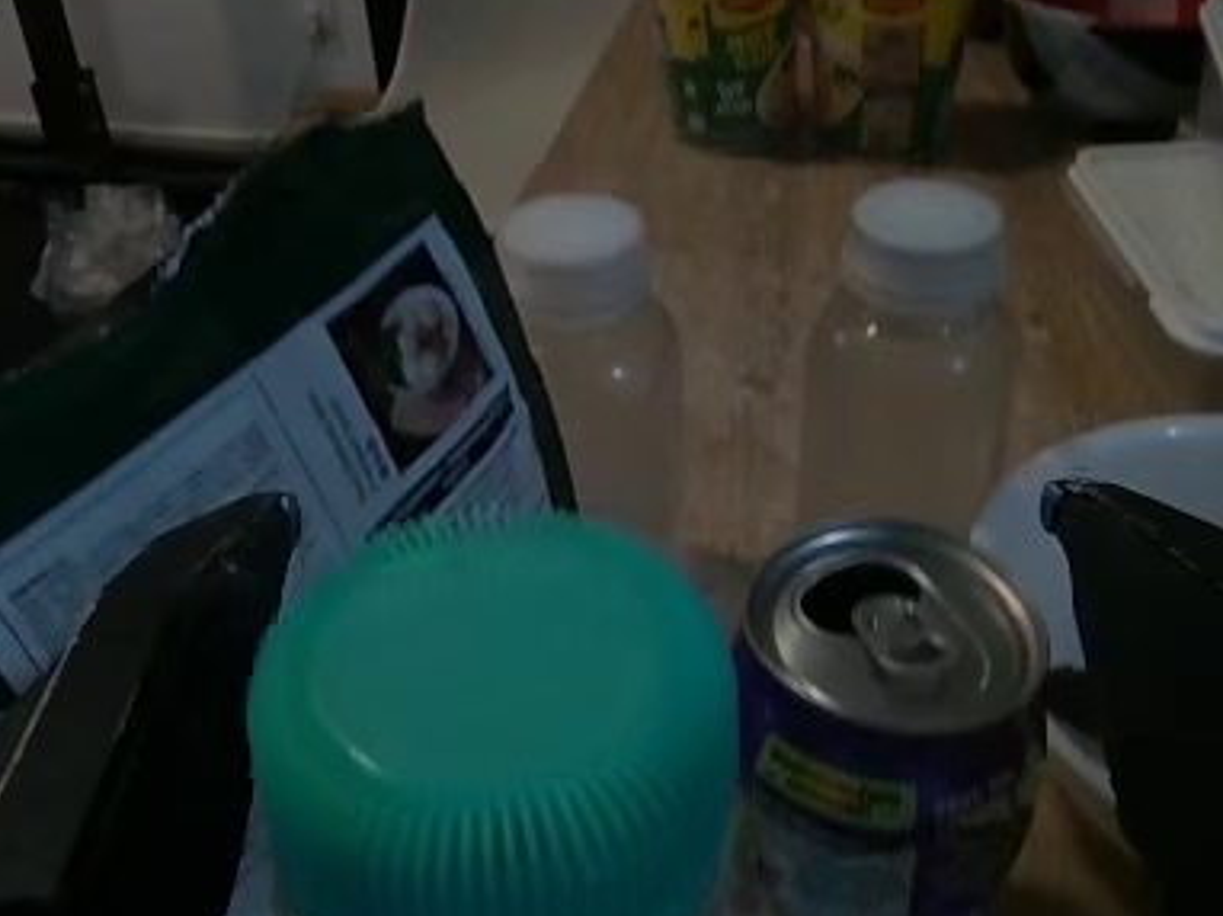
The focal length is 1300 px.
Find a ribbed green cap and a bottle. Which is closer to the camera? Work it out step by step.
Ribbed green cap: pixel (491, 715), depth ≈ 7.5 cm
Bottle: pixel (914, 347), depth ≈ 30.6 cm
Compare the depths: 7.5 < 30.6
Answer: ribbed green cap
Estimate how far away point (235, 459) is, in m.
0.205
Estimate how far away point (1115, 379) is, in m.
0.436
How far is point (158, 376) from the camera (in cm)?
19.7
